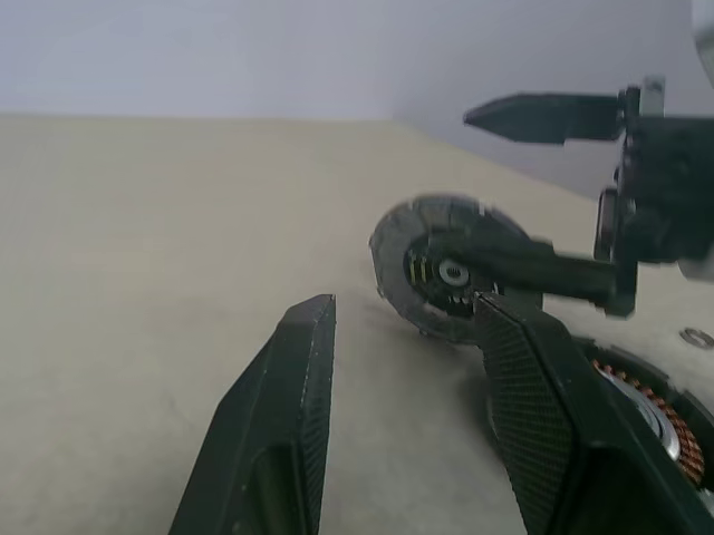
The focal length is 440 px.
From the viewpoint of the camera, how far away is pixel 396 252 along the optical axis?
211 millimetres

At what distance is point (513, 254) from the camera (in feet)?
0.577

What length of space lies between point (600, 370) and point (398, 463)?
11.6 cm

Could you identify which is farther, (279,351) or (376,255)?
(376,255)

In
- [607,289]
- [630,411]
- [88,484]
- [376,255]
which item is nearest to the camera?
[630,411]

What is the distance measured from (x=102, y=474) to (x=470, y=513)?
0.424 feet

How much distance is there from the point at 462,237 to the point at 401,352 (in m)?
0.072

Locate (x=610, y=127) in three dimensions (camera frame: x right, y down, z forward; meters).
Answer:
(0.112, -0.062, 0.193)

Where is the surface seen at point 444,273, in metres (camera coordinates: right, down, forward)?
(0.040, 0.003, 0.204)

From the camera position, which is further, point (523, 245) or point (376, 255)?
point (376, 255)

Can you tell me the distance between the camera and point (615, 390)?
65 mm

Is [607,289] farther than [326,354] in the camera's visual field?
Yes

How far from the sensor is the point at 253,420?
6.3cm

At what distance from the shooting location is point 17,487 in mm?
138

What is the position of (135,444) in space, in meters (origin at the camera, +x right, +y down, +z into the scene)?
(-0.081, 0.065, 0.159)

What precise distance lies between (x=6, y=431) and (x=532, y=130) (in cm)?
25.0

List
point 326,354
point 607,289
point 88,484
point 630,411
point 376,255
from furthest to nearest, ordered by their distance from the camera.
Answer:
point 376,255
point 607,289
point 88,484
point 326,354
point 630,411

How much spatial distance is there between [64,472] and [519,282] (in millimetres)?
177

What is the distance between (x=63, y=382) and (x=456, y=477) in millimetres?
163

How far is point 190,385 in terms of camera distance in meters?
0.189

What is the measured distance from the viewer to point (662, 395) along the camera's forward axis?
0.205 meters

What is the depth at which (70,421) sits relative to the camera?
0.162 meters

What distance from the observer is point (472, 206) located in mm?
194
